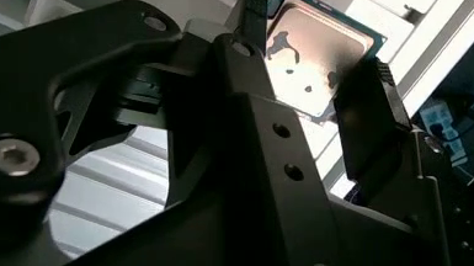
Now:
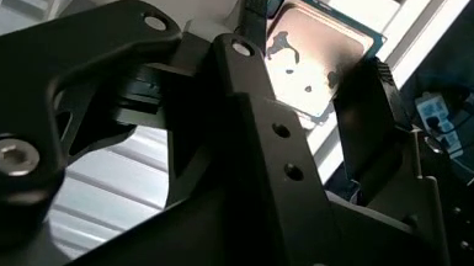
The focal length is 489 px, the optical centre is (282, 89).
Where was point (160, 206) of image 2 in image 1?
hidden
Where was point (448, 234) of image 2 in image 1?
on the gripper
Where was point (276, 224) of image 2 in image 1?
on the gripper
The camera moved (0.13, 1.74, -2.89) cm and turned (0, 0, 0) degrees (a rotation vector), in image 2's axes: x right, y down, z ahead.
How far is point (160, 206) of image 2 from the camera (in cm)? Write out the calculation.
In image 1: hidden, so can't triangulate
Depth by eye ~ 39.4 cm
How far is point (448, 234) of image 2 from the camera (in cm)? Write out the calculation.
In image 1: it moves with the camera, so can't triangulate
Depth by eye ~ 8.8 cm
